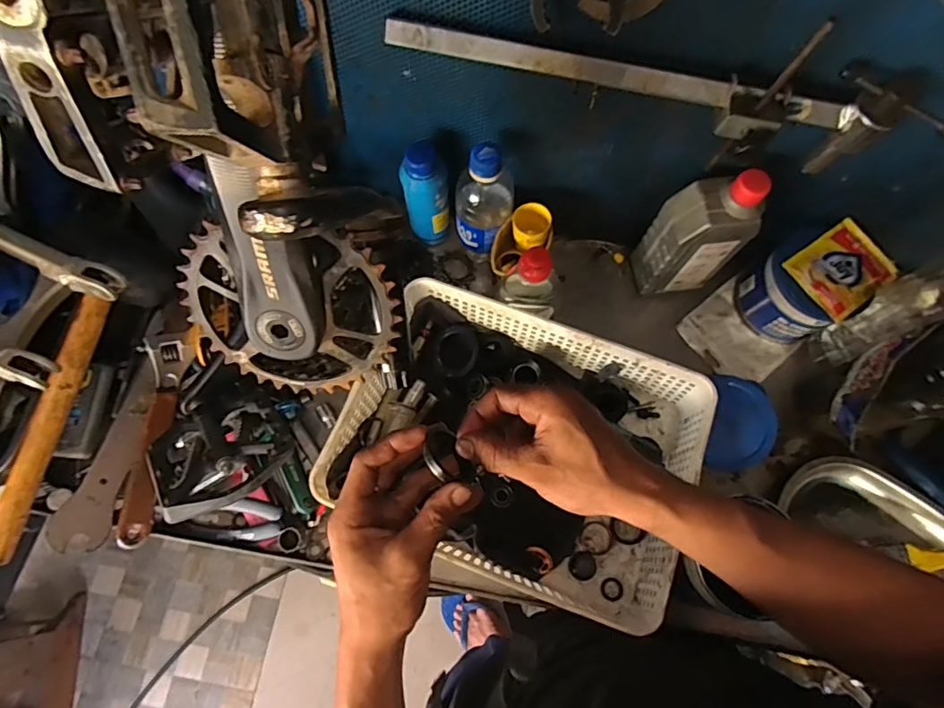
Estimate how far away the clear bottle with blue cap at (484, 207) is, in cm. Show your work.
Opposite edges: (485, 141), (485, 258)
Actual size: about 12.5 cm
Size in the image = 258 - 141 = 117 px
Focal length: about 520 px
Distance from the camera = focal length * actual size / size in the image = 520 * 12.5 / 117 = 55.6 cm
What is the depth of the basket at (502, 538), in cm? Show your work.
Opposite edges: (328, 436), (679, 559)
Actual size: about 37.7 cm
Size in the image = sqrt((679 - 328)^2 + (559 - 436)^2) = 372 px
Distance from the camera = focal length * actual size / size in the image = 520 * 37.7 / 372 = 52.7 cm
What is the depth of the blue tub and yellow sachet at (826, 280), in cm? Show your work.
Opposite edges: (754, 334), (865, 232)
Actual size: about 16.9 cm
Size in the image = sqrt((865 - 754)^2 + (334 - 232)^2) = 151 px
Distance from the camera = focal length * actual size / size in the image = 520 * 16.9 / 151 = 58.2 cm
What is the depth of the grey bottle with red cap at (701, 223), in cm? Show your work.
Opposite edges: (638, 291), (765, 171)
Actual size: about 18.3 cm
Size in the image = sqrt((765 - 638)^2 + (291 - 171)^2) = 175 px
Distance from the camera = focal length * actual size / size in the image = 520 * 18.3 / 175 = 54.4 cm
